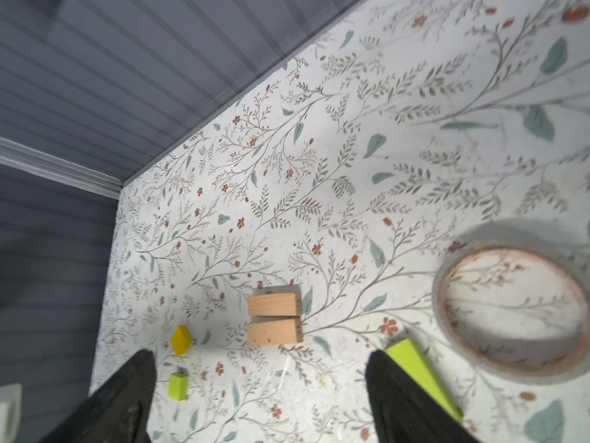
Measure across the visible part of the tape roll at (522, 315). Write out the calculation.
True span ≈ 8.7 cm
Edges: (491, 372), (551, 251)
Apparent span = √((551 − 491)² + (372 − 251)²) = 135 px
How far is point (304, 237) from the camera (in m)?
0.332
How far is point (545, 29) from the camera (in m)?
0.223
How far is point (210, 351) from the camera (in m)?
0.393
